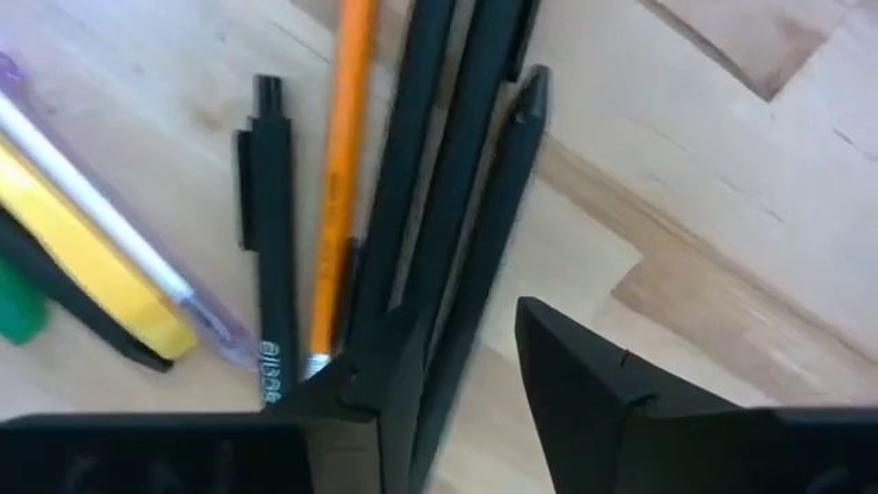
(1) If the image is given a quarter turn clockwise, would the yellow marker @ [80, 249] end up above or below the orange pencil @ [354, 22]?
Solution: above
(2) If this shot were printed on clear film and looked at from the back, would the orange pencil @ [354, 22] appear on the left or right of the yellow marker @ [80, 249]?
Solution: left
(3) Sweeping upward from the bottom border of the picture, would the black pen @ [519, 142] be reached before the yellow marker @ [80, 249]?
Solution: no
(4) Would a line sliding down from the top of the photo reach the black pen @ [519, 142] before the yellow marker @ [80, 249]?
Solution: yes
